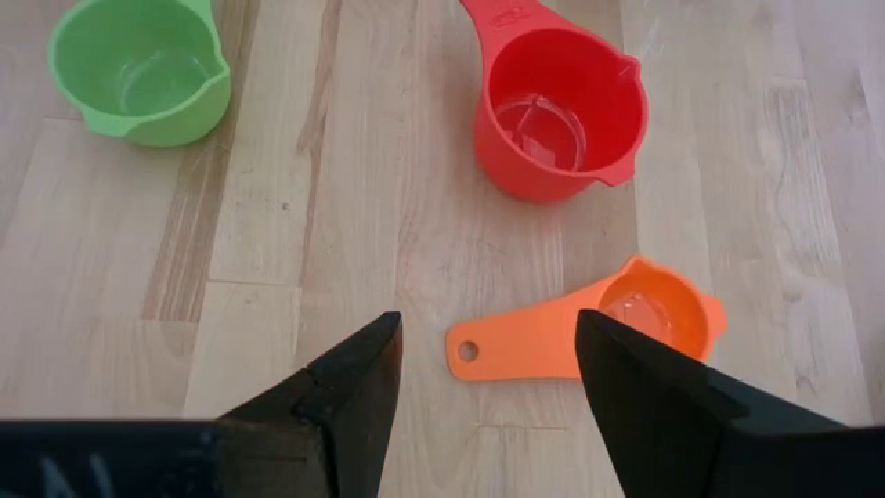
Which sideways direction, as seen in the image, moves the gripper toward the orange cup near (656, 311)? Answer: right
Holding the gripper in place, does the red cup near (562, 112) have to shift left to align with it horizontally? Answer: yes
Picture-wise, is the orange cup near (656, 311) up or down from the red cup near (562, 112)? Answer: down
